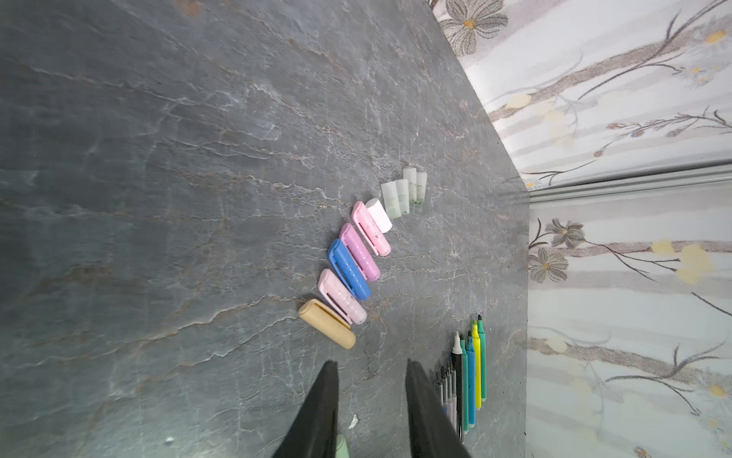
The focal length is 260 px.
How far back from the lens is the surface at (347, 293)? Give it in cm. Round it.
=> 21
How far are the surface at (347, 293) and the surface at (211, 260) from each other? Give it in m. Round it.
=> 0.10
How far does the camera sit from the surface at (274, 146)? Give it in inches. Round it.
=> 7
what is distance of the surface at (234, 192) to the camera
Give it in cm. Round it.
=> 16
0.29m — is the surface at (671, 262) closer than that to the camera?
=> No
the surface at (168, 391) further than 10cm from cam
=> Yes
